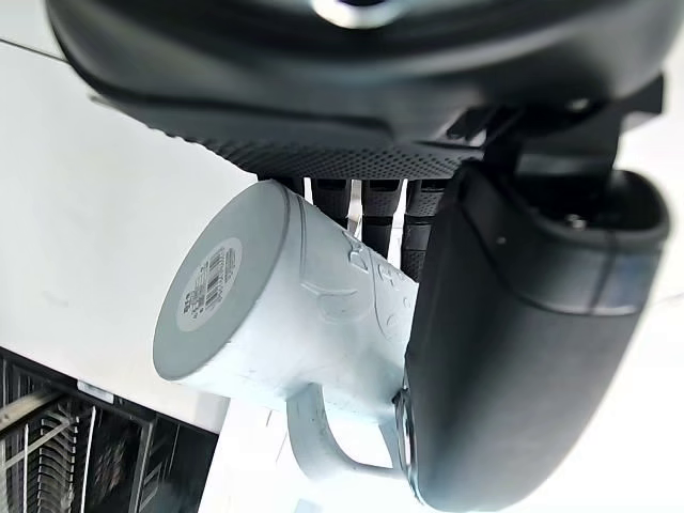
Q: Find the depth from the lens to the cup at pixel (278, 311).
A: 7.6 cm
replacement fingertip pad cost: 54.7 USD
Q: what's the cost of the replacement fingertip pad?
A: The replacement fingertip pad costs 54.7 USD.
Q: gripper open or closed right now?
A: Partly closed, around a mug
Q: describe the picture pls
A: A black robotic hand holds a pale mug on its side against a bright white background, with dark racks at the lower left.
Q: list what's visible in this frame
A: A pale mug with a label on its base, a black robotic gripper, white surfaces and a dark rack-like area in the lower left corner.
